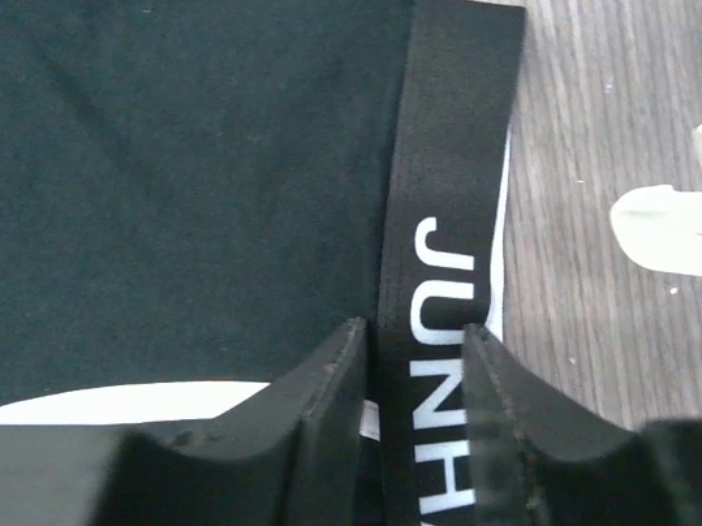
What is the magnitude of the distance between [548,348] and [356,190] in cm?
6.8

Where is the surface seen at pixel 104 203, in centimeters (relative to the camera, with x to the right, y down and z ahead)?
(-6.4, -1.5, 15.6)

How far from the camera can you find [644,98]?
15.2 centimetres

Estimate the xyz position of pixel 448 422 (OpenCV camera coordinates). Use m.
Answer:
(0.026, 0.042, 0.145)

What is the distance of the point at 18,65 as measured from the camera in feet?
0.525

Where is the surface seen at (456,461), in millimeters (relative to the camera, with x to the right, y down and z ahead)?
(28, 52, 144)

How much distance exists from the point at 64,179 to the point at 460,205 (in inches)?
4.09

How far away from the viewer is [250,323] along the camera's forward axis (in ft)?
0.497

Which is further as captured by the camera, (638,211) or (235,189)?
(235,189)

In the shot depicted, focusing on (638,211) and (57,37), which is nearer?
(638,211)

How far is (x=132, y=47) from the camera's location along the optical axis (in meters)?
0.160

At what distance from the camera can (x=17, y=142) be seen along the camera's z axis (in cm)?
15.8

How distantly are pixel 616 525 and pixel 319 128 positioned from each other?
0.443ft

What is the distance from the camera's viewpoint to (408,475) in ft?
0.473

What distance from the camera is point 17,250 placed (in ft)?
0.513

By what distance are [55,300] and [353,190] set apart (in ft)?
0.269

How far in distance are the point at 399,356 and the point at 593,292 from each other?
0.057 m

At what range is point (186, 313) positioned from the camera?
0.501 ft

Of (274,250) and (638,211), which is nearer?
(638,211)

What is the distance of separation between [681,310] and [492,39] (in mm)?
92

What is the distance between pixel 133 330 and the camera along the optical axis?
0.503 feet
